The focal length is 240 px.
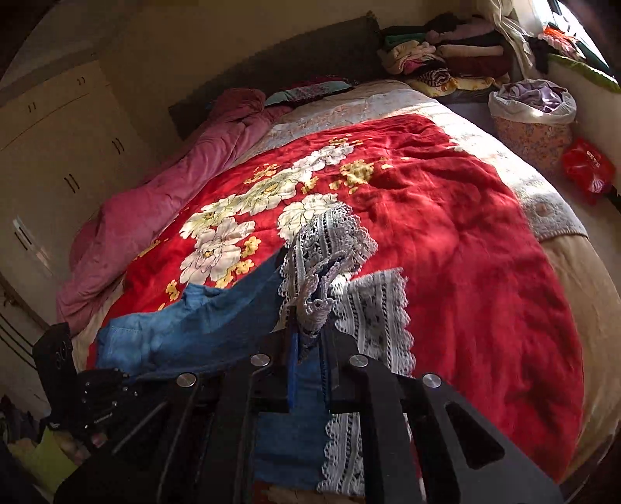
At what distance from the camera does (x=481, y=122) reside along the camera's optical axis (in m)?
1.013

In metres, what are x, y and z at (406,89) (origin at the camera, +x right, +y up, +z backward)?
(0.469, 0.787, -0.858)

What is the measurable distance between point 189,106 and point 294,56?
1.138 meters

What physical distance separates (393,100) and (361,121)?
256 mm

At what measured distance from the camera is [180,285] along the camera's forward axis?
37.8 centimetres

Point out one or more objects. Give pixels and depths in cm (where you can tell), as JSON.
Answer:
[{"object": "pink quilt", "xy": [155, 202], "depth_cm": 62.8}, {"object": "laundry basket", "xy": [532, 113]}, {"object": "red floral blanket", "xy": [466, 252], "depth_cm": 20.6}, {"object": "red bag", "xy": [588, 167]}]

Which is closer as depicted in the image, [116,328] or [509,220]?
[509,220]

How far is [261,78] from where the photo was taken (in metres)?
1.598

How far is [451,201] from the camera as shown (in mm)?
253

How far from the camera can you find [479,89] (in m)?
0.916

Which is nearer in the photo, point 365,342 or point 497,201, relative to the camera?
point 365,342

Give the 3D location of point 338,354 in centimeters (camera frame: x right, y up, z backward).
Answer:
(1.1, -3.7, -8.3)

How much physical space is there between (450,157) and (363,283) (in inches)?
9.55

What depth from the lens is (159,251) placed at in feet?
1.580

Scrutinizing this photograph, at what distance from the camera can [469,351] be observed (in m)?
0.147

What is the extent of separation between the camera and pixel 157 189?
650mm

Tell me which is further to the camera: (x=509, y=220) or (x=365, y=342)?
(x=509, y=220)

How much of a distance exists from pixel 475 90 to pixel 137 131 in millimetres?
3466
